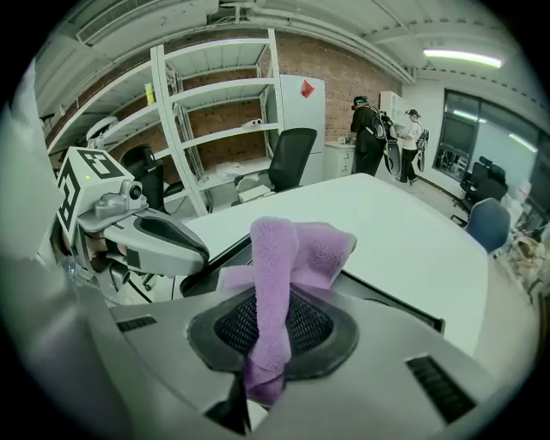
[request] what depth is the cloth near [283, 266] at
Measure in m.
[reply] Somewhere near 0.08 m.
